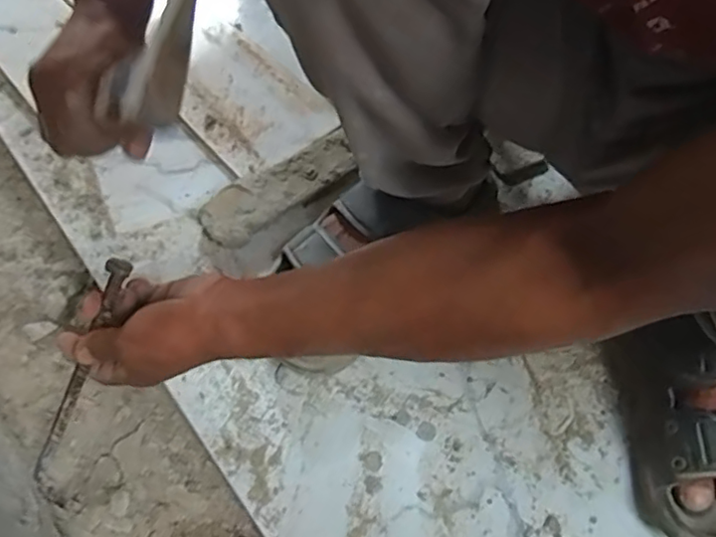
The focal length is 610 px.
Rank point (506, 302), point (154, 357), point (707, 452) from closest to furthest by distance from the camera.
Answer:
point (506, 302) < point (154, 357) < point (707, 452)

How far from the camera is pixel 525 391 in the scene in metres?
0.501

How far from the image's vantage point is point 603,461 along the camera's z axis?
0.475 metres

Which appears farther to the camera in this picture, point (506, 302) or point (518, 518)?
point (518, 518)

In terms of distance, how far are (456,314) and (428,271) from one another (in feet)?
0.096

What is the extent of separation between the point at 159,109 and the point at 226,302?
0.129 metres

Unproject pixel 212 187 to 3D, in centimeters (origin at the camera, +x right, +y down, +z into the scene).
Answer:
(-14.2, -7.9, 59.4)

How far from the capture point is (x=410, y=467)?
469 mm

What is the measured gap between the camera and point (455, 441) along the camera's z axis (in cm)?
47.9

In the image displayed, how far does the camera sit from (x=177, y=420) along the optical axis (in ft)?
1.686

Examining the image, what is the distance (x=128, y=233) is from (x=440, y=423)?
329mm

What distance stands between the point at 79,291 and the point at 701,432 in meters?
0.529

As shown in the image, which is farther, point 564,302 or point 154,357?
point 154,357

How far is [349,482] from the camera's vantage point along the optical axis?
1.513ft

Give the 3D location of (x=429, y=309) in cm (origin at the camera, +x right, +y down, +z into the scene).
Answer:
(3.6, 2.1, 30.6)

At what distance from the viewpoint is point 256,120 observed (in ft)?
2.060

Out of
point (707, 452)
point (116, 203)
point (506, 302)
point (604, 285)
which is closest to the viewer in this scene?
point (604, 285)

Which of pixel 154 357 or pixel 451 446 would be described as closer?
pixel 154 357

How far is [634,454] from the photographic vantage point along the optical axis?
0.472m

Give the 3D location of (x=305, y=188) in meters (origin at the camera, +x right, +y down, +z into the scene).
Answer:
(-0.049, -0.075, 0.573)

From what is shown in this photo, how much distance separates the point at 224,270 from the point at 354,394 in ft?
0.544

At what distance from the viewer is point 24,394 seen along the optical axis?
0.517 meters

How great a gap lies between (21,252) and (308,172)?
0.293m
